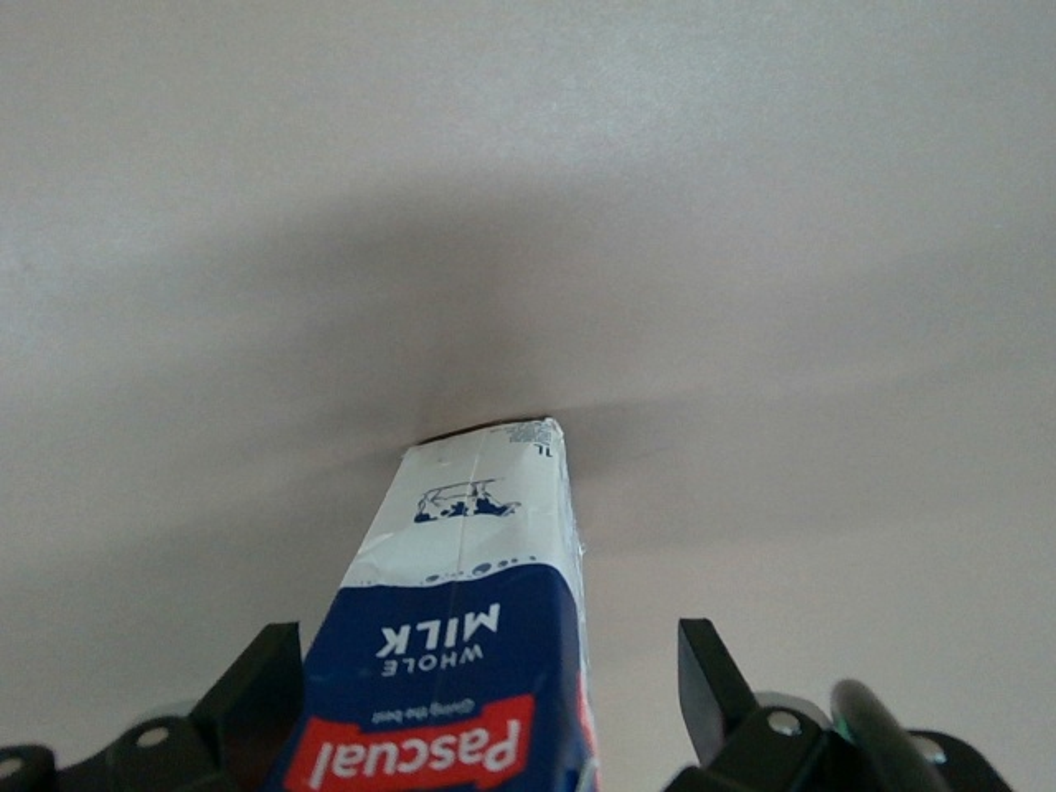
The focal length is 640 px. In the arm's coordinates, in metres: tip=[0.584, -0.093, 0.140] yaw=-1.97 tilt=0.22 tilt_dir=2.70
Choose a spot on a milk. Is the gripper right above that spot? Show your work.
Milk: pixel (454, 659)
Where the gripper would land: (505, 457)
Error right in the picture ~ -0.006 m
Error up in the picture ~ 0.012 m (as if seen from straight overhead; perspective puts the point's pixel below the landing spot)
Picture right, in the arm's axes = (cos(yaw), sin(yaw)) = (cos(-1.97), sin(-1.97)) = (-0.389, -0.921)
Picture up, in the arm's axes = (-sin(yaw), cos(yaw)) = (0.921, -0.389)
Move = error right * picture right + error up * picture up = -0.006 * (-0.389, -0.921) + 0.012 * (0.921, -0.389) = (0.013, 0.001) m
New position = tip + move = (0.584, -0.093) + (0.013, 0.001) = (0.597, -0.092) m
Length of the move = sqrt(0.013**2 + 0.001**2) = 0.013 m
Lined up (within 0.02 m)? 0.013 < 0.02, so yes
